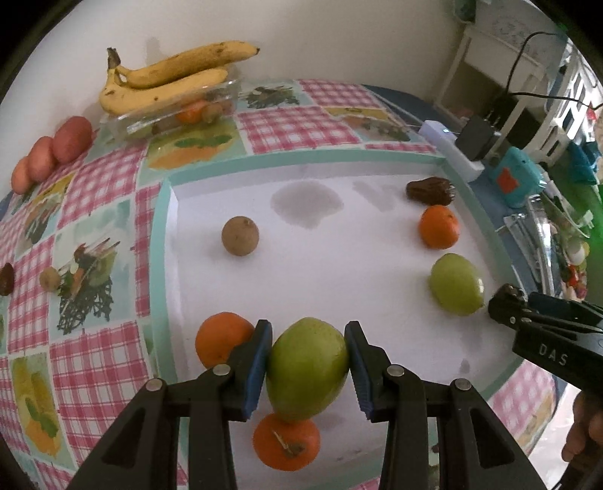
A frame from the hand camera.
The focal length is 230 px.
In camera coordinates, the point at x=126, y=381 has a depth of 10.9 cm.
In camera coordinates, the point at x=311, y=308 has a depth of 14.9 cm.
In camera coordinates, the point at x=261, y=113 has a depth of 25.4 cm.
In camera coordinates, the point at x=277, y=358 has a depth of 9.4 cm.
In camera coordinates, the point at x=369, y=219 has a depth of 18.8 cm.
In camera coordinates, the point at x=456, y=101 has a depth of 39.6 cm.
